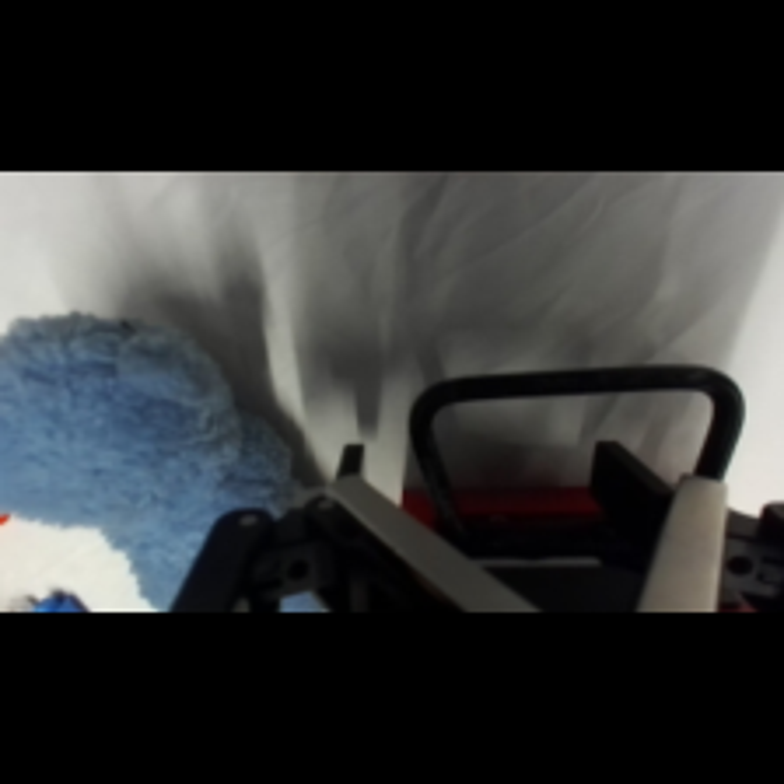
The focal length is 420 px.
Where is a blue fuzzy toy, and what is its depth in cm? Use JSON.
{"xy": [127, 432], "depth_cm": 10.6}
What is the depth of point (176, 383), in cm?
10.6
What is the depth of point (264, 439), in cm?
15.0
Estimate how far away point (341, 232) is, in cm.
14.1
